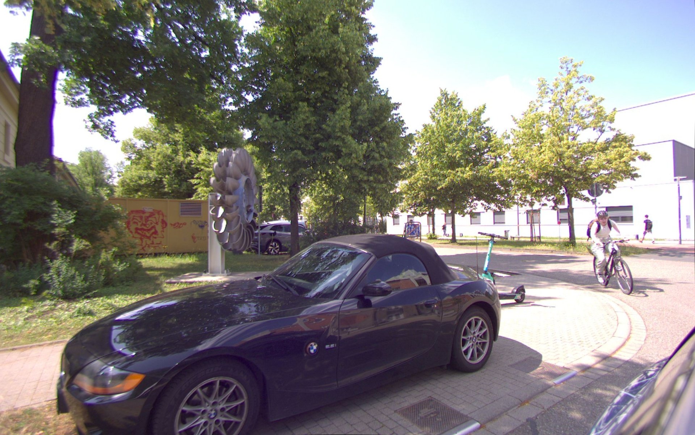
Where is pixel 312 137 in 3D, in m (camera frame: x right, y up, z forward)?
(-1.07, 2.58, 12.83)

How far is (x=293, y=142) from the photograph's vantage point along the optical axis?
10.9 m

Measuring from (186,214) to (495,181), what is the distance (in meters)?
17.2

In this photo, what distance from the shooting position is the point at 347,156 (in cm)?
997

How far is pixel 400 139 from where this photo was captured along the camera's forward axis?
10608mm

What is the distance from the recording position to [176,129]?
27.7m

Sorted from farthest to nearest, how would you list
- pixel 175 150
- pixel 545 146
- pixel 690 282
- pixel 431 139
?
pixel 175 150 → pixel 431 139 → pixel 545 146 → pixel 690 282

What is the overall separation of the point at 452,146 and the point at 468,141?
60.7 inches

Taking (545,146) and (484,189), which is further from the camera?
(484,189)

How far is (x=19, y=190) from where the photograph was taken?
718 centimetres

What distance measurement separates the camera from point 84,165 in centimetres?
7691

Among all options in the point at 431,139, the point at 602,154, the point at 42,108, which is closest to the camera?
the point at 42,108

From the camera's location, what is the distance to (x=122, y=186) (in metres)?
29.1

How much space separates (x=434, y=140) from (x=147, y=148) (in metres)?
22.0

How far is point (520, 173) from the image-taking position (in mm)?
17081

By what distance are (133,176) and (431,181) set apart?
21.5 m

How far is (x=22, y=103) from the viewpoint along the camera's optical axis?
36.0 feet

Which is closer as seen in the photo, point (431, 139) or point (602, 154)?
point (602, 154)

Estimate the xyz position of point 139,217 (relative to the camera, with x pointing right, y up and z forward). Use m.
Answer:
(-9.26, -0.18, 16.36)

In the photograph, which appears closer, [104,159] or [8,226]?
[8,226]

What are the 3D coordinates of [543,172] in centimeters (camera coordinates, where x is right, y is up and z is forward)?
(1006, 196, 1798)

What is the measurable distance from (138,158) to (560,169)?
28.8 m

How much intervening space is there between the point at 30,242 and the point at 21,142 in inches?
201
